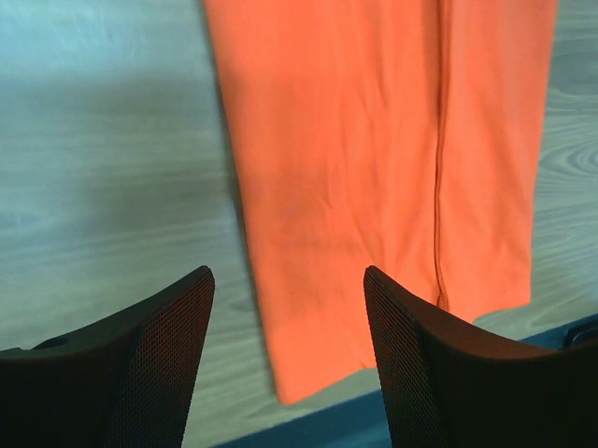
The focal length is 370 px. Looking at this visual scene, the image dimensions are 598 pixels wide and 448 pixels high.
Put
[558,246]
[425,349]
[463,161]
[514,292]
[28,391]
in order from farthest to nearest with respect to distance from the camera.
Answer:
1. [558,246]
2. [514,292]
3. [463,161]
4. [425,349]
5. [28,391]

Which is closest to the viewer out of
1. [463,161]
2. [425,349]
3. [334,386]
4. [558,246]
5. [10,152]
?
[425,349]

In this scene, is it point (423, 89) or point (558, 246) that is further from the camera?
point (558, 246)

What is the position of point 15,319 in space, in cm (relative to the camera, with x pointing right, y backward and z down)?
(-13.9, -17.5, 4.4)

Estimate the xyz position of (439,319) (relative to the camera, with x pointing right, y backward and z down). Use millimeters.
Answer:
(34, -89, 22)

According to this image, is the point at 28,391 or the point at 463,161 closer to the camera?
the point at 28,391

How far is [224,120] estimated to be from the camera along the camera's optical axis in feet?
0.60

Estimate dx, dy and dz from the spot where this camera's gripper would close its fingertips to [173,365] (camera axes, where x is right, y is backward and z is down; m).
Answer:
(-0.031, 0.046, 0.023)

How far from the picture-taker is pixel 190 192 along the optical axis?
18.8 centimetres

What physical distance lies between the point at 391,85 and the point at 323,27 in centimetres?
5.2

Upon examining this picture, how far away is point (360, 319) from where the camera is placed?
265 mm

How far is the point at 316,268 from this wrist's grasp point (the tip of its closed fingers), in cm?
8.5

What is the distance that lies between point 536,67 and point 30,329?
347mm

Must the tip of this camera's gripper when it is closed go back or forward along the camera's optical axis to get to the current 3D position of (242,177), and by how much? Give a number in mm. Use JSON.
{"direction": "forward", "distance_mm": 44}

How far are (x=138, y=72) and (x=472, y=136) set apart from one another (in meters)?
0.21

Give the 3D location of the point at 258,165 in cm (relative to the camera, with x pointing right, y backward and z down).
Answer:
(-2.3, -19.6, -3.4)

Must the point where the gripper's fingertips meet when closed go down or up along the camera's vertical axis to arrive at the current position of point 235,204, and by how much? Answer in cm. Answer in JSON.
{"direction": "up", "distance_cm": 3.0}

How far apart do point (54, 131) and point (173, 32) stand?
67mm

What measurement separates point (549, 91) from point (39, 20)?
0.32 meters

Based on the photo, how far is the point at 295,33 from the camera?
0.588 ft

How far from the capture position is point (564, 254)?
14.13 inches

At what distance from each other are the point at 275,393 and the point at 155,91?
211 mm

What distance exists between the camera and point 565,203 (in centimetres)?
32.9

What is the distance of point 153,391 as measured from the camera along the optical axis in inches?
3.53

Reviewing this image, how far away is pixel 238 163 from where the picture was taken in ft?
0.63

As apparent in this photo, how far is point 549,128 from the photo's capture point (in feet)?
0.93

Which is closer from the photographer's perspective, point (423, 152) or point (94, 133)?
point (94, 133)
